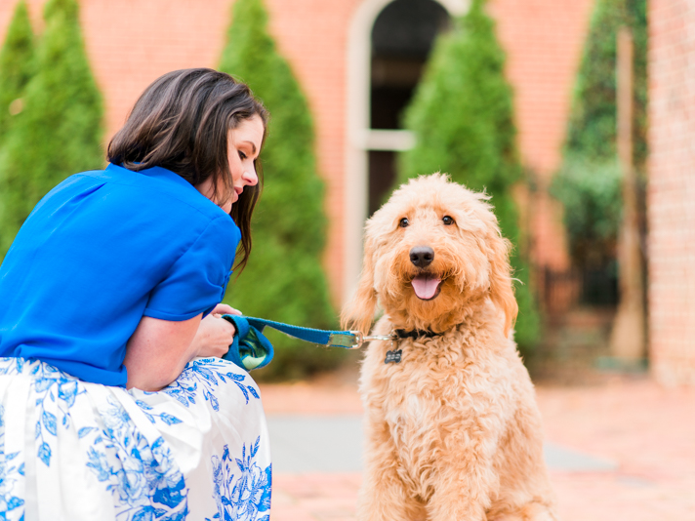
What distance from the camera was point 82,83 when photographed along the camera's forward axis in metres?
7.85

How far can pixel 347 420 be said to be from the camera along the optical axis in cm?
635

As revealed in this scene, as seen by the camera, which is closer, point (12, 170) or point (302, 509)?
point (302, 509)

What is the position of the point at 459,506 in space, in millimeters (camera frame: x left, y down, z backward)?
(-374, 824, -2387)

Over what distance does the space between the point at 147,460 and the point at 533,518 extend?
4.56 feet

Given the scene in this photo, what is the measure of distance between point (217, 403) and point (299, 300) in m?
5.76

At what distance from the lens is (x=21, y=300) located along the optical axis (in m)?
1.97

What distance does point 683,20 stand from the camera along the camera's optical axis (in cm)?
828

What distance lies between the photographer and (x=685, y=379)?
8.03m

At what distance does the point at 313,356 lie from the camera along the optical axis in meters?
8.37

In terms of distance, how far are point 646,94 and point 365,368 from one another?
10.2 meters

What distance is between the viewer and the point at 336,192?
9.47m

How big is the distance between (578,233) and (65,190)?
356 inches

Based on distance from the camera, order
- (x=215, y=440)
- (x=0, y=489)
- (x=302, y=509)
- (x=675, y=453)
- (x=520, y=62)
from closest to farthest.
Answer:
(x=0, y=489), (x=215, y=440), (x=302, y=509), (x=675, y=453), (x=520, y=62)

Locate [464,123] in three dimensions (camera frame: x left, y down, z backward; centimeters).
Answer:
(-127, -149, -774)

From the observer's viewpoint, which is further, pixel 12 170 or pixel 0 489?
pixel 12 170

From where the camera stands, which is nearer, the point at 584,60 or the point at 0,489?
the point at 0,489

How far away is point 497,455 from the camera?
8.40 feet

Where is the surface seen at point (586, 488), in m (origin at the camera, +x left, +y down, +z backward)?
(-1.39, 1.32, -4.13)

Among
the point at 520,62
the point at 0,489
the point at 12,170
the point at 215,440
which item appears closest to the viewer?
the point at 0,489

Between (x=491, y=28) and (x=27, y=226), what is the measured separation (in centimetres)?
680

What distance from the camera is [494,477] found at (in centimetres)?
250

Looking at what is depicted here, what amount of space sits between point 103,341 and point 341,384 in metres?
6.46
